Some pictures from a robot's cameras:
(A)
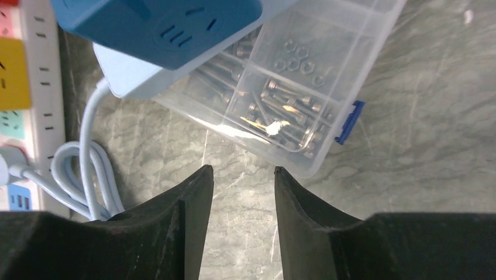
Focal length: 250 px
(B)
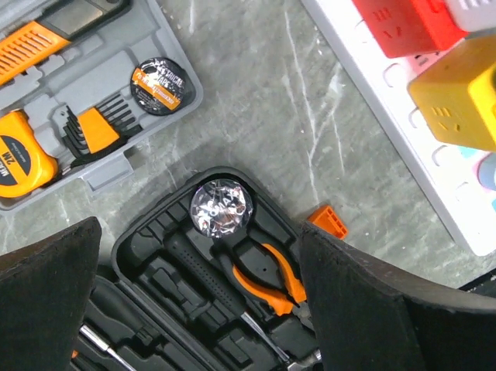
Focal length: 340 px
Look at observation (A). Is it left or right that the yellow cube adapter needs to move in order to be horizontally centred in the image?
right
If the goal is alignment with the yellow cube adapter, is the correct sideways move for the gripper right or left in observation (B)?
right
